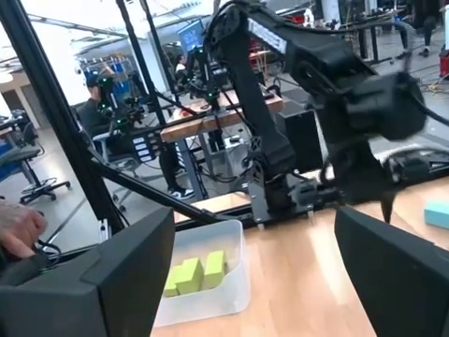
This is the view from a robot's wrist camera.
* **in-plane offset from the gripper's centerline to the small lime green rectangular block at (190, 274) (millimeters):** left: 81; down: 290
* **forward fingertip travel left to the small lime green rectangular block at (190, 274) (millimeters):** 306
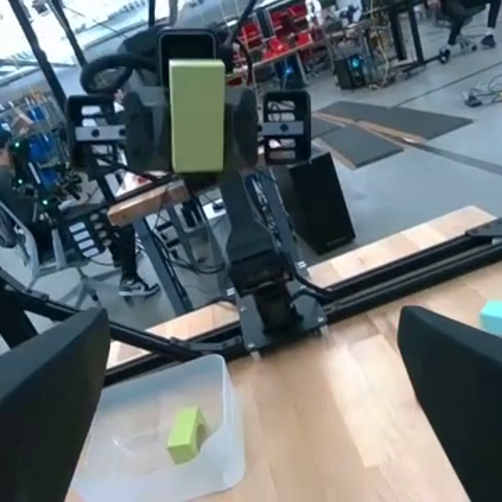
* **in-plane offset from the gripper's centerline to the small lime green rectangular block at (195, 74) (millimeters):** left: 25; up: 58
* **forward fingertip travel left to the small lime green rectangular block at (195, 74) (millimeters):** 185
